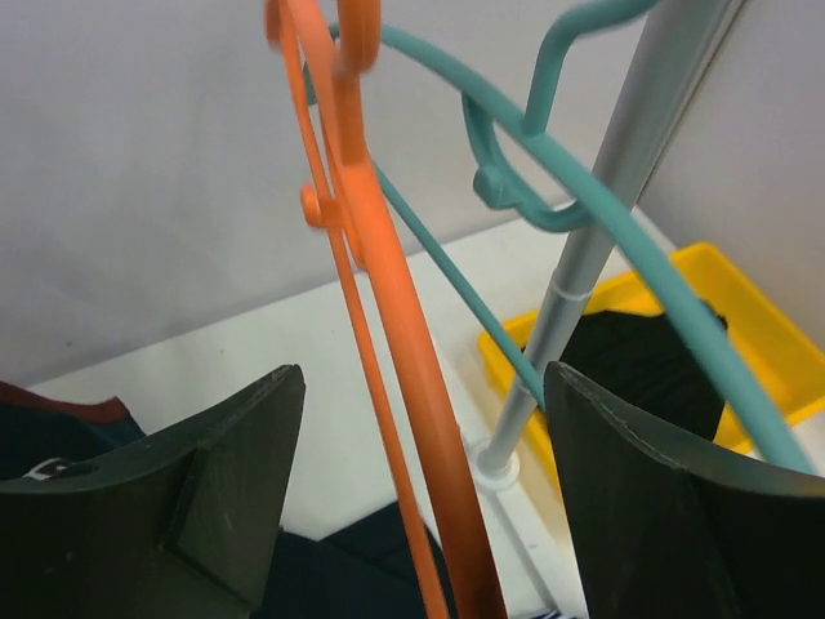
jaw tip to the black garment at (356, 574) distance: 16 inches.
